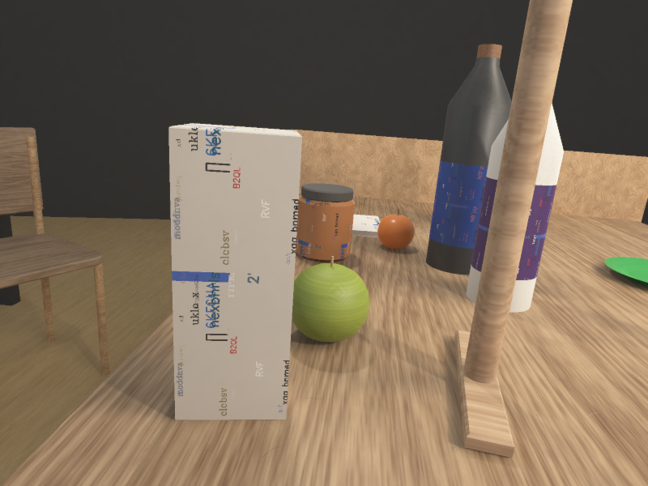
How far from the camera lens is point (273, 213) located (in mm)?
269

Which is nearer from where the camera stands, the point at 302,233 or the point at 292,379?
the point at 292,379

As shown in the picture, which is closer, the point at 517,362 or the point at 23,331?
the point at 517,362

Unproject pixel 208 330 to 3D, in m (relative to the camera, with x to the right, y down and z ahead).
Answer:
(-0.074, 0.056, 0.286)

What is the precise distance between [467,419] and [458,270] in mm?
356

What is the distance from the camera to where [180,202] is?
0.858 ft

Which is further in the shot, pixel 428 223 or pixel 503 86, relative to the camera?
pixel 428 223

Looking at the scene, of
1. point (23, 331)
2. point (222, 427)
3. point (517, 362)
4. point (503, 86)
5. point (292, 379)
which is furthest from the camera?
point (23, 331)

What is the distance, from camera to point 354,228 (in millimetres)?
816

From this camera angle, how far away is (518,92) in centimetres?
30.0

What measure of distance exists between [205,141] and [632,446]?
1.148 feet

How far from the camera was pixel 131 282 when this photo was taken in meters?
2.490

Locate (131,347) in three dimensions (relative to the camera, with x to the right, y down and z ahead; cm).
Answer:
(-79.0, 42.7, 183.5)

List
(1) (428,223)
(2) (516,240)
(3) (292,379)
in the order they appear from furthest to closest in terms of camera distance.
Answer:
(1) (428,223), (3) (292,379), (2) (516,240)

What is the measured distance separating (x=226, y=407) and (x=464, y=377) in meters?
0.188

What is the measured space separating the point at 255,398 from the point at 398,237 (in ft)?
1.507

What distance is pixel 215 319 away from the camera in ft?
0.934

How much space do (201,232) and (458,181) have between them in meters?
0.439

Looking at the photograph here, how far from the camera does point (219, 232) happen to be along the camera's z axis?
0.269 metres

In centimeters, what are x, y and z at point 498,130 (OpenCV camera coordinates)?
(23.0, -14.9, 59.0)

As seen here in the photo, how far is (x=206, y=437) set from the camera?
0.949 feet

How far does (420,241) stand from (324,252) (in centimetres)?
23.9

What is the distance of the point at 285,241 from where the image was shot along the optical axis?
0.275 metres
